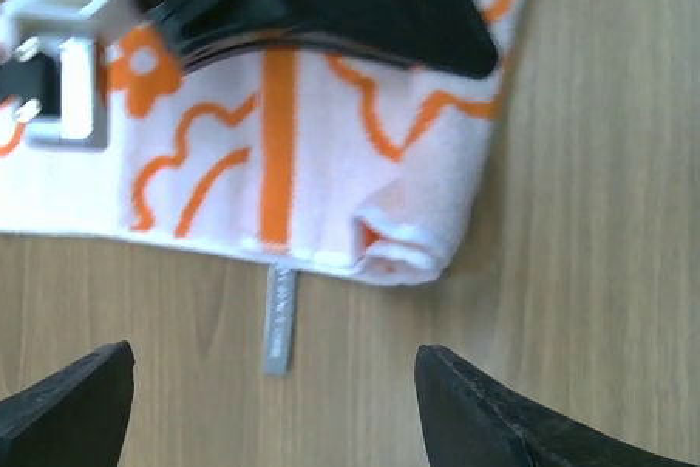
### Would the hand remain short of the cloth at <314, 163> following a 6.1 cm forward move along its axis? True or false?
True.

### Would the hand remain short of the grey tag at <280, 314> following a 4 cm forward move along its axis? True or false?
True.

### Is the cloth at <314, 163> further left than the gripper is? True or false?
False.

